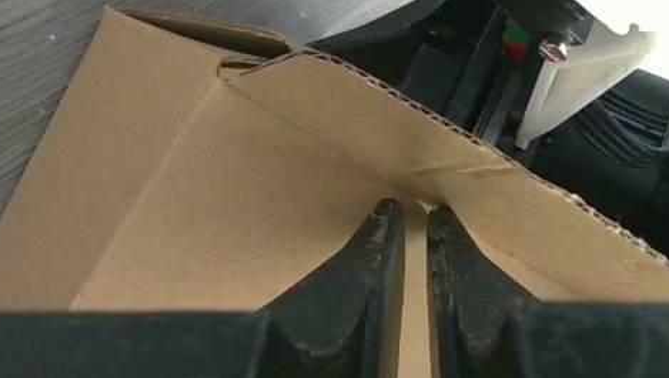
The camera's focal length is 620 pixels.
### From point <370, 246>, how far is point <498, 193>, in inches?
approx 1.6 in

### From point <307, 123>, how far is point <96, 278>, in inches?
approx 2.6 in

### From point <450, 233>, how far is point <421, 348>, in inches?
approx 1.7 in

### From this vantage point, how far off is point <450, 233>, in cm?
11.4 cm or so.

